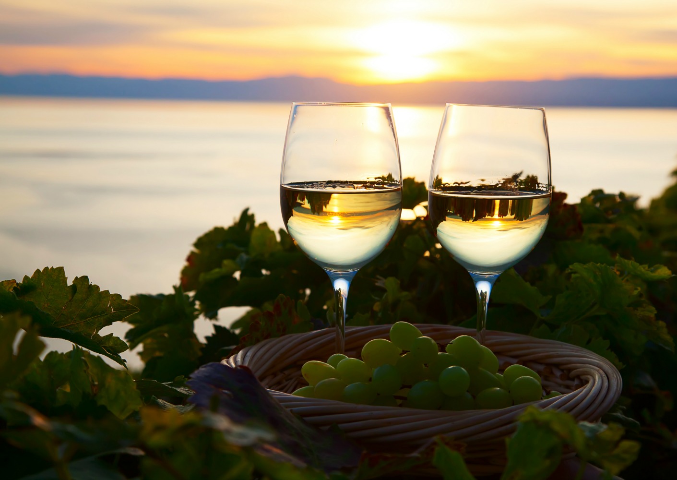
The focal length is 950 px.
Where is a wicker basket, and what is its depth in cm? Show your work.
Position in the image: (426, 425)
Edges: (226, 362), (619, 394)
Apparent span = sqrt((619 - 226)^2 + (394 - 362)^2) = 394 px
True span: about 23.5 cm
Depth = focal length * true span / apparent span = 950 * 23.5 / 394 = 56.7 cm
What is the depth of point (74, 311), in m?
0.500
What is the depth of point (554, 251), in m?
0.871
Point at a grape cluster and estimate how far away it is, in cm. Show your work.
Position in the image: (421, 374)
Edges: (301, 370), (557, 392)
Apparent span = sqrt((557 - 301)^2 + (392 - 370)^2) = 257 px
True span: about 16.5 cm
Depth = focal length * true span / apparent span = 950 * 16.5 / 257 = 61.0 cm
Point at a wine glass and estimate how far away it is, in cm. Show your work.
Position in the image: (340, 189)
Edges: (340, 104), (340, 352)
Apparent span = 352 - 104 = 248 px
True span: about 18.5 cm
Depth = focal length * true span / apparent span = 950 * 18.5 / 248 = 70.9 cm
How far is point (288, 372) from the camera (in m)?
0.672
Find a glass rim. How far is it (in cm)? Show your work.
Position in the image: (340, 104)
Edges: (291, 103), (392, 105)
Apparent span = sqrt((392 - 291)^2 + (105 - 103)^2) = 101 px
True span: about 7.4 cm
Depth = focal length * true span / apparent span = 950 * 7.4 / 101 = 69.6 cm
